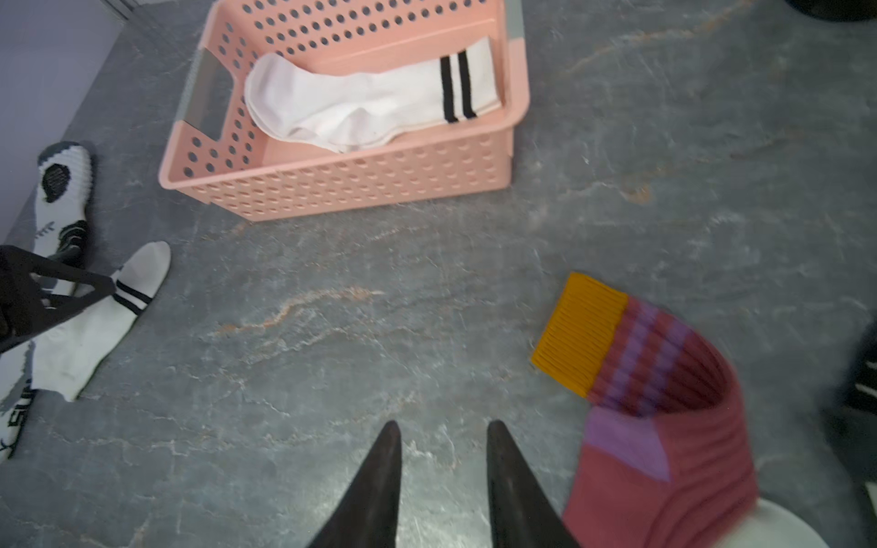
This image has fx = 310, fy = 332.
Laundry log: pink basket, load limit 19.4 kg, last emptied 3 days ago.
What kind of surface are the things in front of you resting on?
They are resting on a dark grey, marble-patterned surface.
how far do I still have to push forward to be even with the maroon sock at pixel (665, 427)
about 5.1 cm
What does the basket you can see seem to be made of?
The basket seems to be made of plastic.
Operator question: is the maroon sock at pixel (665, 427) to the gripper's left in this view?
nope
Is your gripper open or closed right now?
My gripper is open, with a gap between its two dark fingers.
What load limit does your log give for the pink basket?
19.4 kg
